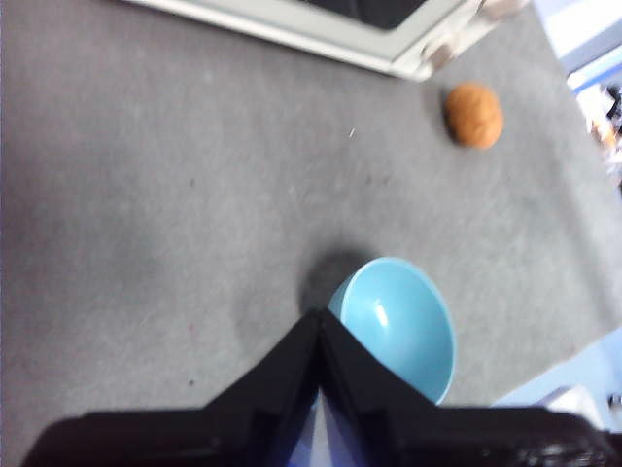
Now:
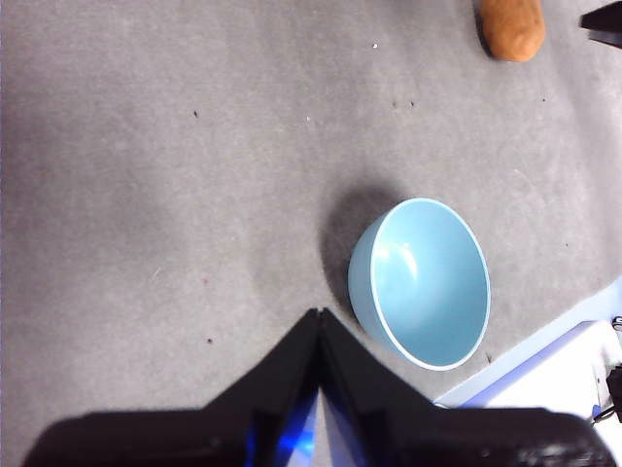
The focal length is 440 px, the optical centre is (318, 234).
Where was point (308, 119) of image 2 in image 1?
[291, 190]
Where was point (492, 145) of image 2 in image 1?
[460, 218]
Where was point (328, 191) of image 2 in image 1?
[307, 252]
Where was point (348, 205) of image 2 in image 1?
[325, 266]
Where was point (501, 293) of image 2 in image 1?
[473, 354]
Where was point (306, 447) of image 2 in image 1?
moved
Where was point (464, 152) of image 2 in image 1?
[433, 223]
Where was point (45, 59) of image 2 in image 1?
[68, 136]
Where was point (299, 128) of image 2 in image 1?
[282, 198]
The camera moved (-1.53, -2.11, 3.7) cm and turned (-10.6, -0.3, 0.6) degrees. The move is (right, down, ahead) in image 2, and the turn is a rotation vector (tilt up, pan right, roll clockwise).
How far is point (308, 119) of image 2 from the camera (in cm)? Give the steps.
Match in image 1: (291, 190)
Lens distortion: small
Corrected for the turn = (291, 190) rotated by (10.6, 0.3, -0.6) degrees = (291, 106)
Disparity in x = 291 - 308 = -17 px
Pixels from centre = 291 - 318 = -27 px
Depth = (focal length · move right - pixels from centre · move ahead) / disparity = (440 · (-1.53) - (-27) · 3.7) / (-17) = (-673.2 - (-99.9)) / (-17) = -573.3 / (-17) = 33.7 cm
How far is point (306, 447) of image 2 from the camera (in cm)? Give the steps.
Match in image 1: it moved, so can't triangulate
Estimated depth ≈ 10.0 cm
